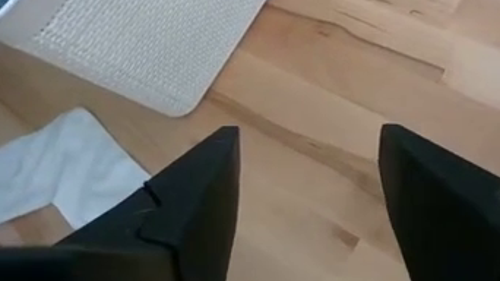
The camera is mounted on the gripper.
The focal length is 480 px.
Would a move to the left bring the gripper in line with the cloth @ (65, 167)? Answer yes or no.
yes
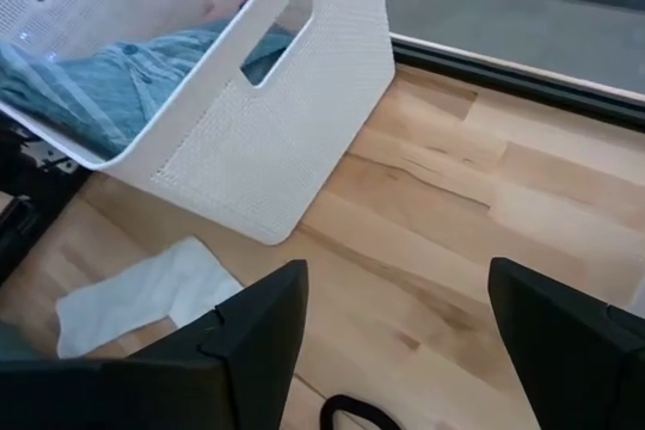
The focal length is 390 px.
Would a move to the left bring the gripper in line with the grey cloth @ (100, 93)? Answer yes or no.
yes
